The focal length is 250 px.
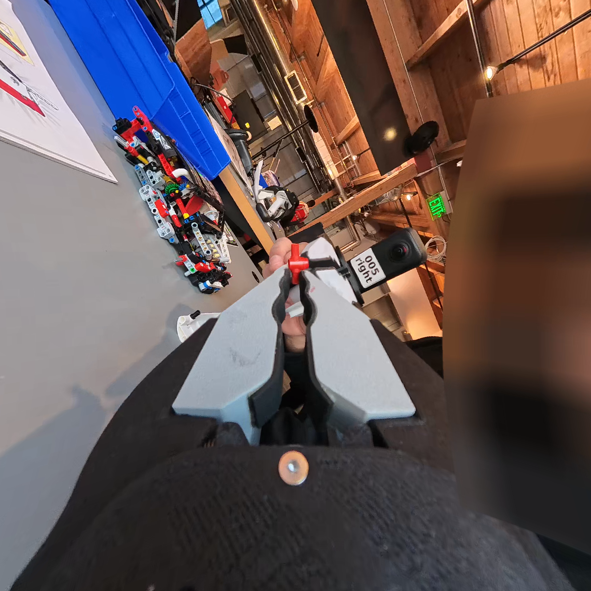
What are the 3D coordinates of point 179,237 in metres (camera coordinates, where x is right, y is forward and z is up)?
(-0.150, 0.319, 0.075)

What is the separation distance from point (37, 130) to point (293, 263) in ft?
0.81

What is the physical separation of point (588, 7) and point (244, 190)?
3123 mm

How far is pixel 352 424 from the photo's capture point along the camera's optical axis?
0.212ft

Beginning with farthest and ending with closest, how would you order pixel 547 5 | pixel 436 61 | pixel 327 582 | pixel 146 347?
pixel 436 61
pixel 547 5
pixel 146 347
pixel 327 582

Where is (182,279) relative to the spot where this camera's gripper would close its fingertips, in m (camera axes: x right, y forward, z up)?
(-0.134, 0.143, 0.004)

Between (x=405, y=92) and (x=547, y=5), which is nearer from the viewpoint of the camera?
(x=547, y=5)

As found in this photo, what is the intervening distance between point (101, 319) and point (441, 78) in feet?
14.90

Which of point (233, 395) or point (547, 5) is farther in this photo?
point (547, 5)

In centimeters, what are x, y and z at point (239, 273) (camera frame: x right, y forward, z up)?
(-11.8, 52.1, 4.6)

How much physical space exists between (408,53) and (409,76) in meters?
0.27

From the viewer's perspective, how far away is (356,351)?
82 mm

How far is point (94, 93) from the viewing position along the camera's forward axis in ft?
1.11

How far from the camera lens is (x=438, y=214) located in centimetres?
389.8

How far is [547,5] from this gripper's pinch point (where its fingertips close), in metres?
3.58

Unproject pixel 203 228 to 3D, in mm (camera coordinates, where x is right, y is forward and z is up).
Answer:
(-119, 320, 86)

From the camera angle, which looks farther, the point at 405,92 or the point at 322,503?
the point at 405,92

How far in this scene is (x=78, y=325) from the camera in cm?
14.9

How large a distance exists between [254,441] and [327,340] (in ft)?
0.70

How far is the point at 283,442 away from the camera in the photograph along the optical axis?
0.958 feet

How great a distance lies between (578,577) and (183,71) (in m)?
1.16

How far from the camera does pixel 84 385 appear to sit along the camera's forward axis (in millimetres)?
136

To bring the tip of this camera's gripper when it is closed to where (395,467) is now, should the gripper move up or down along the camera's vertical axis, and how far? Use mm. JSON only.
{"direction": "down", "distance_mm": 50}

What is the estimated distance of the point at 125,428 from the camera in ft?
0.20

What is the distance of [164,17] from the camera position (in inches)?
90.90

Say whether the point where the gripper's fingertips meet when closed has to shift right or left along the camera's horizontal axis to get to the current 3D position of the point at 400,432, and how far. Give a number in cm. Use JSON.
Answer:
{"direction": "right", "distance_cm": 2.6}

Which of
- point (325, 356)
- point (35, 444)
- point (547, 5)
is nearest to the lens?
point (325, 356)
